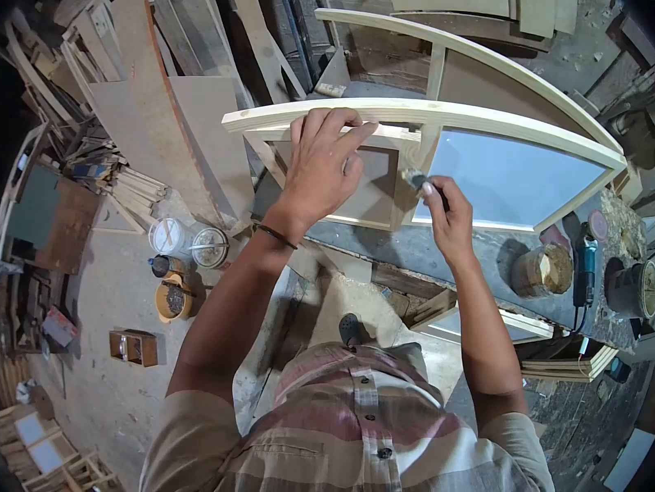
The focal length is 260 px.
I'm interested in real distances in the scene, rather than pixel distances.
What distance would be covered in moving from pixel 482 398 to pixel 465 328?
119 mm

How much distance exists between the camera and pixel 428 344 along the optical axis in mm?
1186

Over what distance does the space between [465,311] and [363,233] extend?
348 millimetres

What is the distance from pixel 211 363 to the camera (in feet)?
0.839

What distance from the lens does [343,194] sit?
27.9 centimetres

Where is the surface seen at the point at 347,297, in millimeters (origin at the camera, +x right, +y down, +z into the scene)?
(108, 273, 1334)

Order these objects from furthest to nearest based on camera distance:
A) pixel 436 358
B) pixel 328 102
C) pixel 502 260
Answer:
1. pixel 436 358
2. pixel 502 260
3. pixel 328 102

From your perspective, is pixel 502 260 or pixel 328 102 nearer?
pixel 328 102

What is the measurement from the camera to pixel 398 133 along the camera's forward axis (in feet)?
0.918

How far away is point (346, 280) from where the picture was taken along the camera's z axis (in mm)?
1355

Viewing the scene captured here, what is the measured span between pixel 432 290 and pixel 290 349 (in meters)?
0.779

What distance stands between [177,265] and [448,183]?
1.265 metres

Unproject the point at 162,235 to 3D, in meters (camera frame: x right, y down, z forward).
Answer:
(-0.777, -0.052, 1.019)

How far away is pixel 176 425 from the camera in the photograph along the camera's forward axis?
6.48 inches

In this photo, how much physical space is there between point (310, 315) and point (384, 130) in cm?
117.4

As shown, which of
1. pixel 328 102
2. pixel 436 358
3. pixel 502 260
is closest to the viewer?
pixel 328 102

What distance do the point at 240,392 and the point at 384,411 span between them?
1.033m

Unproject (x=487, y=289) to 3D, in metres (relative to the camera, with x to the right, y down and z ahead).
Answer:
(0.237, 0.063, 0.320)

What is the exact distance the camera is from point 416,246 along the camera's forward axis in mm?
602

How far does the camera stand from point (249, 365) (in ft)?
3.523

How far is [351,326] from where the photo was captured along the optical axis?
126.6 centimetres
